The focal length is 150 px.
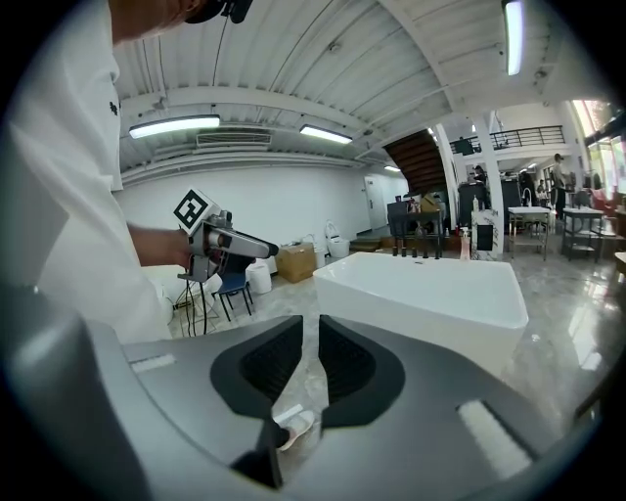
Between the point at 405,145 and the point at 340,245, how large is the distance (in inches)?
124.94

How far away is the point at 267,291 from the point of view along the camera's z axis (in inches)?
94.83

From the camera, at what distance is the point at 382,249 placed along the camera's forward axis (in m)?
3.600

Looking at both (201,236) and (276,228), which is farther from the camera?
(276,228)

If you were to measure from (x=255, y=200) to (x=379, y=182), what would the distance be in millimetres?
4748

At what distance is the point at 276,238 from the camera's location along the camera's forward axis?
3.212 metres

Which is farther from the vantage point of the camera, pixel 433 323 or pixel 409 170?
pixel 409 170

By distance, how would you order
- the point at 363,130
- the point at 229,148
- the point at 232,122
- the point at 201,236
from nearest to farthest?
the point at 201,236, the point at 232,122, the point at 229,148, the point at 363,130

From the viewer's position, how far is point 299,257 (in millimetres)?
2619

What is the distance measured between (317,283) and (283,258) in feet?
5.275

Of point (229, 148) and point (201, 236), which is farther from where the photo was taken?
point (229, 148)

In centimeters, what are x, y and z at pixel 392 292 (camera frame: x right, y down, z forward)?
(46.8, 28.9, 80.3)

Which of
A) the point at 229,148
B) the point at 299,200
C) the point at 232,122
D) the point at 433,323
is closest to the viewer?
the point at 433,323

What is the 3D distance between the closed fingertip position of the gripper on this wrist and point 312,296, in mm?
2083

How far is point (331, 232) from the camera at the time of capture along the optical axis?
12.910ft

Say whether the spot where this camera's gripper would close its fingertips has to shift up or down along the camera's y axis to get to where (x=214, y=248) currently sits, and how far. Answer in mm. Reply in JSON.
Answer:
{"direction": "up", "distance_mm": 46}

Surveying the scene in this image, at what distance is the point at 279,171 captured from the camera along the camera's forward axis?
10.507 ft

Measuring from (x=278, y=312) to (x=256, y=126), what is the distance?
274.2 cm

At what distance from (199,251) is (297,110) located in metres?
2.494

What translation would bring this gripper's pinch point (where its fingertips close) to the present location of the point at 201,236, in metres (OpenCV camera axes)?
(-0.174, -0.065, 0.096)

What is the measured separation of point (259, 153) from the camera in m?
2.464

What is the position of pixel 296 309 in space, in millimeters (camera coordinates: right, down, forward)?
(-226, 853, 1814)

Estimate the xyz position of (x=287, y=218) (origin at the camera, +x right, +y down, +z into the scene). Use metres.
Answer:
(-0.626, -0.576, 3.340)

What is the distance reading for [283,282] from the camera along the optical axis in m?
2.730

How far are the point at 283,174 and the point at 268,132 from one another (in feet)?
3.408

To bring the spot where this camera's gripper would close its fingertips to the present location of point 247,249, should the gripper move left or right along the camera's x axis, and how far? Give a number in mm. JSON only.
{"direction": "left", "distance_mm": 100}

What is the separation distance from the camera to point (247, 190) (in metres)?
2.832
